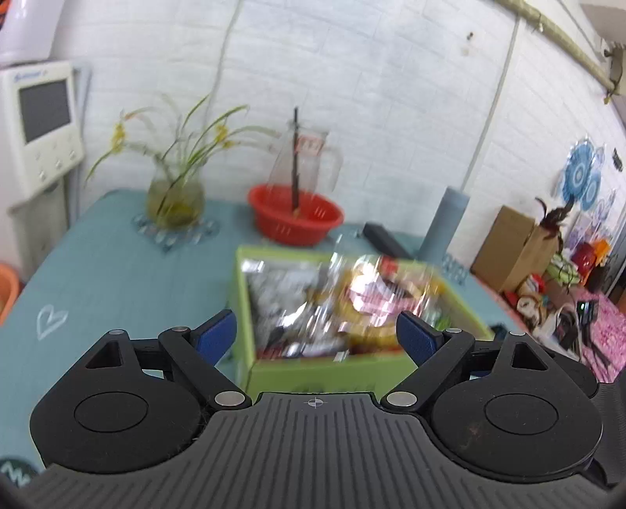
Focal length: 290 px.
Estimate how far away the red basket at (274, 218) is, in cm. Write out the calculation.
Physical size ≈ 15.1 cm
Edges: (250, 205), (333, 228)
Size in pixels = sqrt((333 - 250)^2 + (228 - 205)^2) = 86 px
Depth = focal length * physical size / size in pixels = 290 * 15.1 / 86 = 50.9 cm
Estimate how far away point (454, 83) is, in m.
0.590
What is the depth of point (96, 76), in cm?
39.2
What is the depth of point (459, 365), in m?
0.077
